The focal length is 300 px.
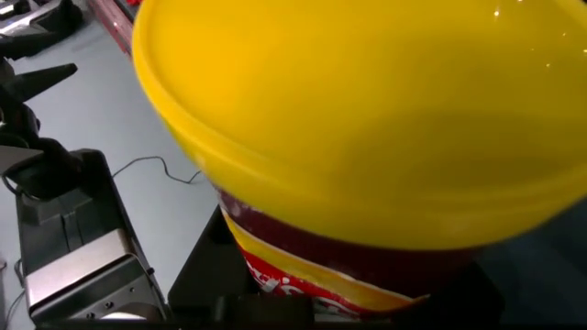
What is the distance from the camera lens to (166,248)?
1.25 metres

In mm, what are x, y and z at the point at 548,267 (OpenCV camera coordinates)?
(178, 72, 208)

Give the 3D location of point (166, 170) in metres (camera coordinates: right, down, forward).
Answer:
(-0.618, 0.028, 1.473)

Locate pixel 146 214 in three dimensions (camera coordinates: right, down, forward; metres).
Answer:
(-0.668, 0.232, 1.372)

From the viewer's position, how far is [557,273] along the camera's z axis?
8.12 inches

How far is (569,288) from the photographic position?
0.20m

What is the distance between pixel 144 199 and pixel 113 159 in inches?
12.49

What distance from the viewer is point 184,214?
52.19 inches

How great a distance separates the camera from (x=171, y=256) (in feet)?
4.03

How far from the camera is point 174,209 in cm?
135.1

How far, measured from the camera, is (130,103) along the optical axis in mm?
1725

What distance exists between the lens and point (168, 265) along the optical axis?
3.967 feet

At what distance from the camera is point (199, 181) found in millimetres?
1397
